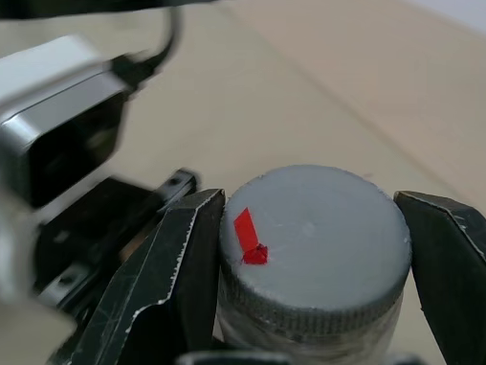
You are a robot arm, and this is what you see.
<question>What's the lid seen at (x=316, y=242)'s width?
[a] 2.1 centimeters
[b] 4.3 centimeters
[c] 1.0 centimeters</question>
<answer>b</answer>
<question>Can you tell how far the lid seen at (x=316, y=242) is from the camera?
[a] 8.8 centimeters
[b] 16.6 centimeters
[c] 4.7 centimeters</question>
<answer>a</answer>
